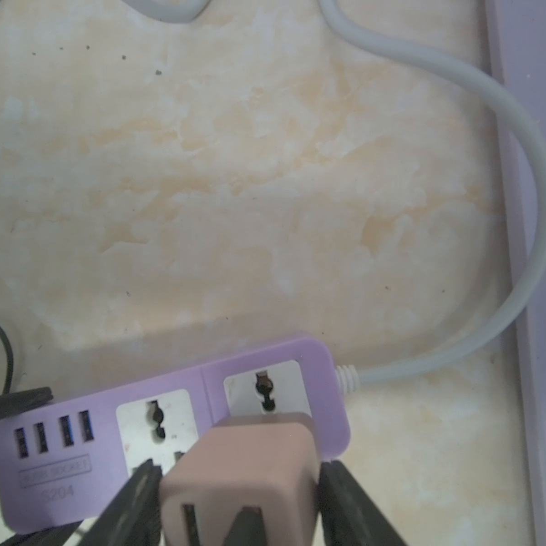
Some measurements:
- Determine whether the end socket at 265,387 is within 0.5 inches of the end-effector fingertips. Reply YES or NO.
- NO
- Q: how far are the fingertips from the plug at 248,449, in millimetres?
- It's 9 millimetres.
